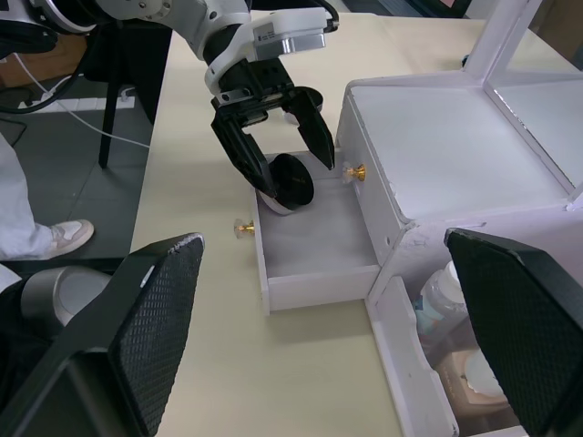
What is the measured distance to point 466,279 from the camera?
0.307 ft

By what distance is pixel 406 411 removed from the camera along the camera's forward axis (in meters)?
0.243

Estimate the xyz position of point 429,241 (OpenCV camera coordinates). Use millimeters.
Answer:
(92, 18, 235)

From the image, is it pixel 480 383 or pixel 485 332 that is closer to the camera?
pixel 485 332

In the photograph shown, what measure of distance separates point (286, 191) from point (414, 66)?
42.0cm

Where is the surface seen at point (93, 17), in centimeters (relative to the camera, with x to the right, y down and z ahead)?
(-16.5, -16.4, 29.1)

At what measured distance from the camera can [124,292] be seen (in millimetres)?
63

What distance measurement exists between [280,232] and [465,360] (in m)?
0.193

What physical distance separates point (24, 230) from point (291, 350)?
39.66 inches

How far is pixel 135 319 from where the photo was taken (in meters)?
0.060

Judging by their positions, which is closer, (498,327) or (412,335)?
(498,327)

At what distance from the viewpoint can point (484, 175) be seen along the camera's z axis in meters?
0.253

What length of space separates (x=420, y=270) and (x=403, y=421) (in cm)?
10.6

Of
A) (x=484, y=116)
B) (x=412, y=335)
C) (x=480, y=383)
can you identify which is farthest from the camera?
(x=484, y=116)

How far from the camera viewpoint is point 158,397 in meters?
0.068

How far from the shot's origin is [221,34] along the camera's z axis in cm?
28.8

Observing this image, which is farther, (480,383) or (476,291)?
(480,383)

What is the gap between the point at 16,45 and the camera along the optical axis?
28.6cm

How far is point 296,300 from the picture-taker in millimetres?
288

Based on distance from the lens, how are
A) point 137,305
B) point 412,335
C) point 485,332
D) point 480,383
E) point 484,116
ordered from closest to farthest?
point 137,305, point 485,332, point 480,383, point 412,335, point 484,116

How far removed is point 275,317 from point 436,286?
13.5cm

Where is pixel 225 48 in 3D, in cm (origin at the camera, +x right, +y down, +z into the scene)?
(-5.4, -13.5, 28.6)

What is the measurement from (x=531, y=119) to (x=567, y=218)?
9.2 centimetres
